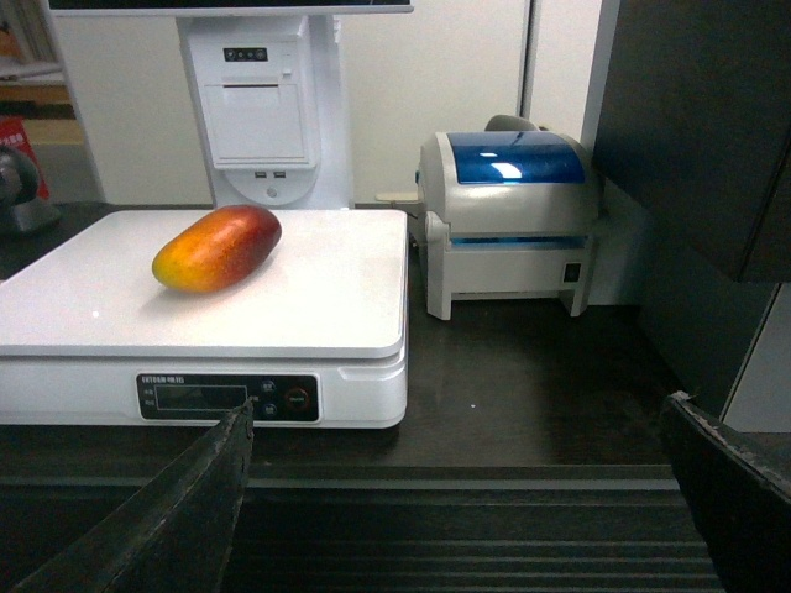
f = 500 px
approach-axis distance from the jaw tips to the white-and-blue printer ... 388 mm
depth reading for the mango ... 393 mm
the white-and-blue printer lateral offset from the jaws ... right: 93 mm
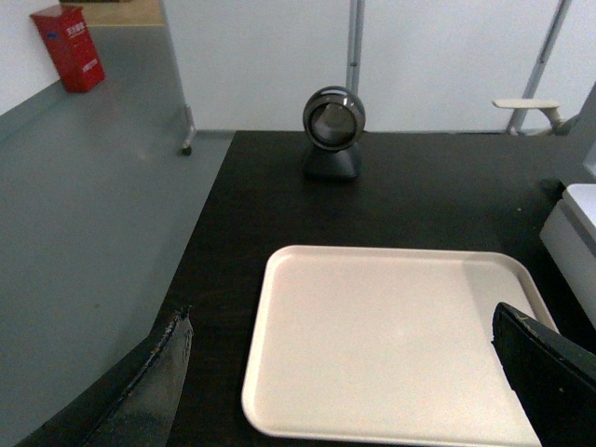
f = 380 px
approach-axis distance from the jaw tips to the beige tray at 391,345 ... 191 mm
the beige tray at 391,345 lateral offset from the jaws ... right: 78 mm
